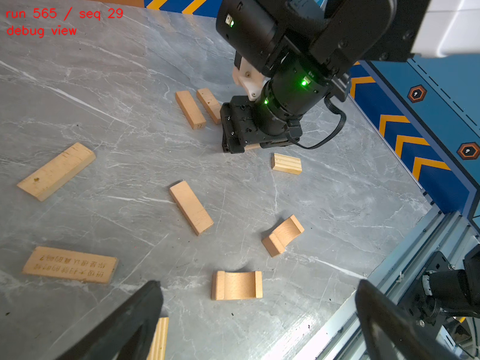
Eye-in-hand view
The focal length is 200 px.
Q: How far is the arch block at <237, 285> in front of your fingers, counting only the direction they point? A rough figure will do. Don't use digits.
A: One hundred seventeen millimetres
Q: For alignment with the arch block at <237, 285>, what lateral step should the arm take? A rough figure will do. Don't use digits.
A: Twenty-seven millimetres to the left
